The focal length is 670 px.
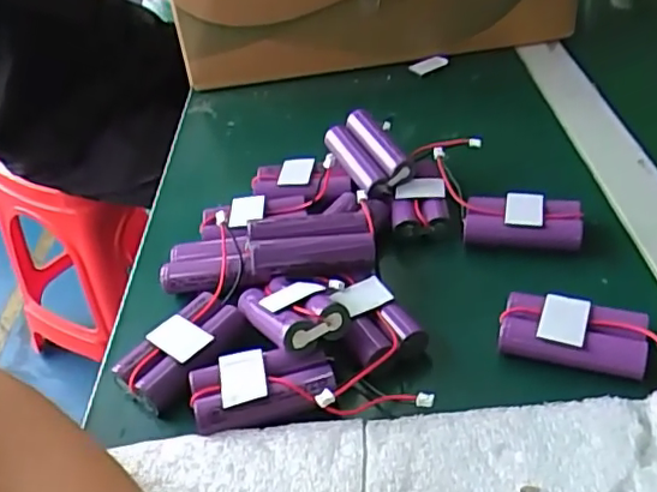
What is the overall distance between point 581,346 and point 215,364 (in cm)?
17.2

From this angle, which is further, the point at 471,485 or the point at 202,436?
the point at 202,436

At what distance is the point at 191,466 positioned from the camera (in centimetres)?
29.0

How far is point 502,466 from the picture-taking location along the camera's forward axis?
0.889ft

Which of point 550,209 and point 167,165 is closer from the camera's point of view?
point 550,209

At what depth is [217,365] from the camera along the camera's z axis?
0.32 meters

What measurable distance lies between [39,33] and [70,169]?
0.22 m

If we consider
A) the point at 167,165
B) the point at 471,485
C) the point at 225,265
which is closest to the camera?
the point at 471,485

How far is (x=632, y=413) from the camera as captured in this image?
0.928ft

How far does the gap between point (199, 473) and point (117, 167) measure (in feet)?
2.48

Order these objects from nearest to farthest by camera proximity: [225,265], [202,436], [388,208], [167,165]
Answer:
[202,436], [225,265], [388,208], [167,165]

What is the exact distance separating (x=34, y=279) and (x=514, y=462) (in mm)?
1336

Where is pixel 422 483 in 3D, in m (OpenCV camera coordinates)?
(0.038, 0.095, 0.269)

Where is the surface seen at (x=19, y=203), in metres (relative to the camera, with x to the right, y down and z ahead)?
(-0.525, -0.072, 1.153)

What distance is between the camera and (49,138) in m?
0.98

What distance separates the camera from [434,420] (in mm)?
294

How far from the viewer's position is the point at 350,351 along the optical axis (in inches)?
13.10

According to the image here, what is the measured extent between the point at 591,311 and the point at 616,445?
71 millimetres

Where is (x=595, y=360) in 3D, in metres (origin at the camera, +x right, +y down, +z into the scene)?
(0.122, 0.053, 0.306)

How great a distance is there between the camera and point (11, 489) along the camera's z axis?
0.23m

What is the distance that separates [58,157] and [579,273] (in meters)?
0.84

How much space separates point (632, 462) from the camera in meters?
0.26

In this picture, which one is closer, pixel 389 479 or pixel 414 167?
pixel 389 479
